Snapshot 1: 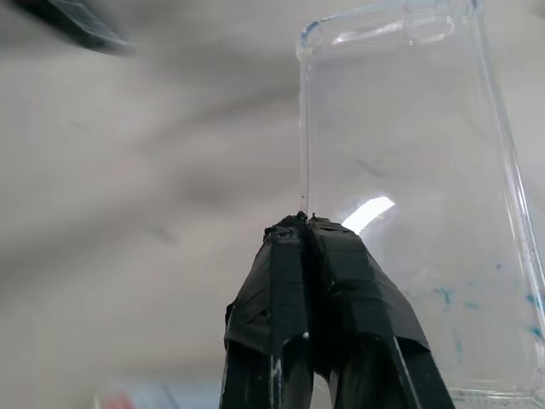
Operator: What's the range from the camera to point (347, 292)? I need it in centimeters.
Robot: 6.1
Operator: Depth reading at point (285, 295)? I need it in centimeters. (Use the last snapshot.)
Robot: 6.1
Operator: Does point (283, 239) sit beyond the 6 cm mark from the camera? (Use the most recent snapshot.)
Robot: yes
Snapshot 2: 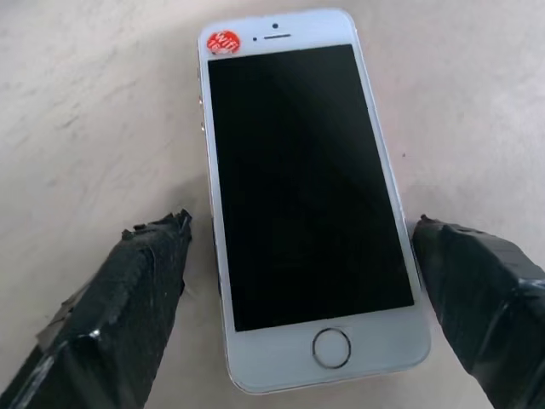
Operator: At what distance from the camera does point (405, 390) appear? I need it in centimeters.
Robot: 9.2
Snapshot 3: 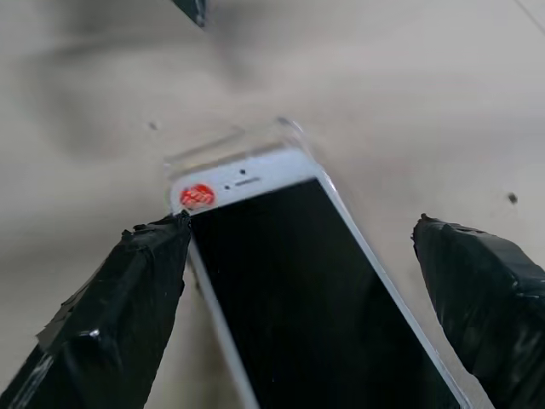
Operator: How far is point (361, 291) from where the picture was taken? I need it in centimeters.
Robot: 11.1
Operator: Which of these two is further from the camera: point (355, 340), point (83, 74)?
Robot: point (83, 74)
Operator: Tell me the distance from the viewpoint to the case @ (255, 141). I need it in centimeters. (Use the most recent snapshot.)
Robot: 14.2
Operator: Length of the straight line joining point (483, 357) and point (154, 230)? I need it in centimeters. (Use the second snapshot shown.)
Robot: 7.8
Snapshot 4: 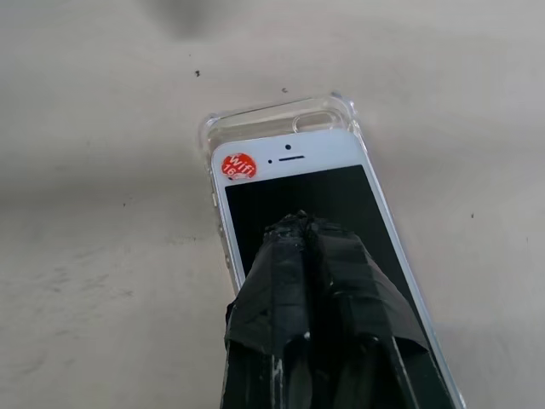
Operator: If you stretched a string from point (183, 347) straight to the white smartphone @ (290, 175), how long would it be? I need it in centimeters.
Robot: 6.7
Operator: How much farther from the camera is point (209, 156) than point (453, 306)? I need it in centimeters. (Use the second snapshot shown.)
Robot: 2.7
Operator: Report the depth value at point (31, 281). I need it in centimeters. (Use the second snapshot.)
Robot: 10.5
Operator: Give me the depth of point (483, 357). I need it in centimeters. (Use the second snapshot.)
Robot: 6.7
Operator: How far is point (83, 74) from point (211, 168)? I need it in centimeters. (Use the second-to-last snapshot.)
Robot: 7.8
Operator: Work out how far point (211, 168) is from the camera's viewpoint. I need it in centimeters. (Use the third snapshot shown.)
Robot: 13.4
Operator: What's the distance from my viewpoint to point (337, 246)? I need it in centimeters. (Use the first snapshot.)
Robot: 7.1
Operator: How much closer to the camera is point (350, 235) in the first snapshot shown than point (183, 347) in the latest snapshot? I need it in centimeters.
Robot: 2.7
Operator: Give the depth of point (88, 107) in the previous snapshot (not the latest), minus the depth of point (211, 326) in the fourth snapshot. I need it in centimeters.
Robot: 3.7
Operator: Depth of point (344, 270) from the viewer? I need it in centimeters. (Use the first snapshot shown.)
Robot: 6.5
